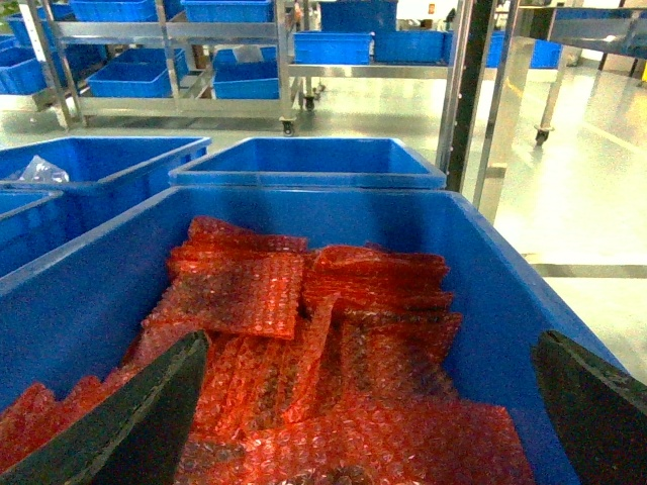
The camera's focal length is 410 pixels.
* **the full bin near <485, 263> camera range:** 33.2 cm
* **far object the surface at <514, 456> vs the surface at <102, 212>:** the surface at <102, 212>
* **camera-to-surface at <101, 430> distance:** 6.7 cm
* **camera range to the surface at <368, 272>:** 41.9 cm
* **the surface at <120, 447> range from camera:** 6.6 cm
